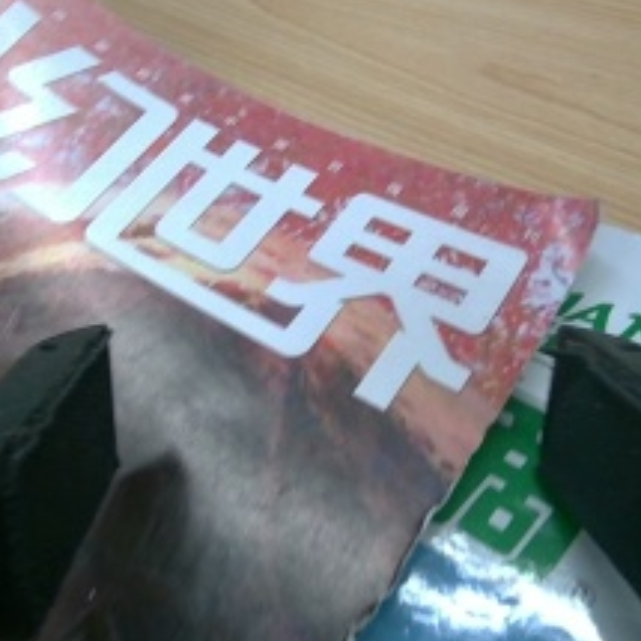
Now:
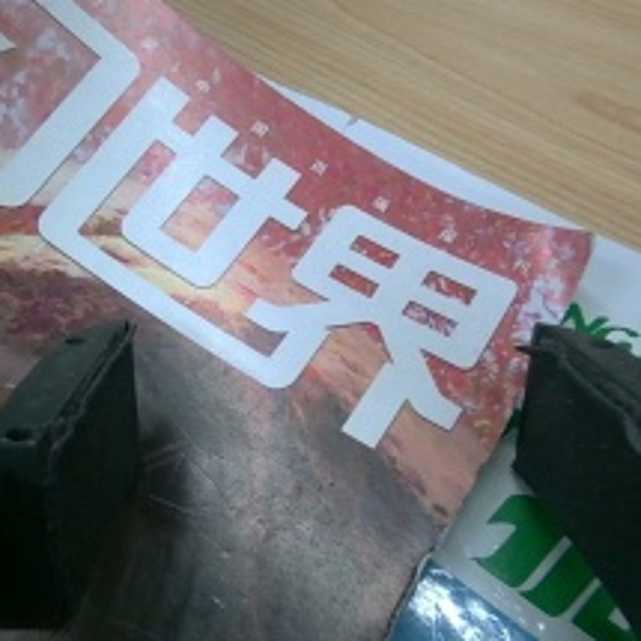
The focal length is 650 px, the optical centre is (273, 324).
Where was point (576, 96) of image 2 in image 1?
[481, 69]
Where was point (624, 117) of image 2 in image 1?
[525, 84]
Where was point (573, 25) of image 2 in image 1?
[478, 4]
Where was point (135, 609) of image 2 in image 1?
moved
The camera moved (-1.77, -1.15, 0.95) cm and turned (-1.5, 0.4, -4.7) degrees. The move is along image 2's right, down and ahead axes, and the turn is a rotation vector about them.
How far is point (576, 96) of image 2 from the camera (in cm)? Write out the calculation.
Match in image 1: (481, 69)
Lens distortion: small
Corrected for the turn = (481, 69) rotated by (1.5, -0.4, 4.7) degrees = (499, 68)
Shift in x = 499 - 576 = -77 px
Pixels from centre = 499 - 273 = 226 px
Depth = (focal length * move right - pixels from centre * move ahead) / shift = (650 * (-1.77) - 226 * 0.95) / (-77) = (-1150.5 - 214.7) / (-77) = -1365.2 / (-77) = 17.7 cm
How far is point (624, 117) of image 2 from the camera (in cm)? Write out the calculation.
Match in image 1: (525, 84)
Lens distortion: small
Corrected for the turn = (525, 84) rotated by (1.5, -0.4, 4.7) degrees = (542, 87)
Shift in x = 542 - 624 = -82 px
Pixels from centre = 542 - 273 = 269 px
Depth = (focal length * move right - pixels from centre * move ahead) / shift = (650 * (-1.77) - 269 * 0.95) / (-82) = (-1150.5 - 255.55) / (-82) = -1406.05 / (-82) = 17.1 cm
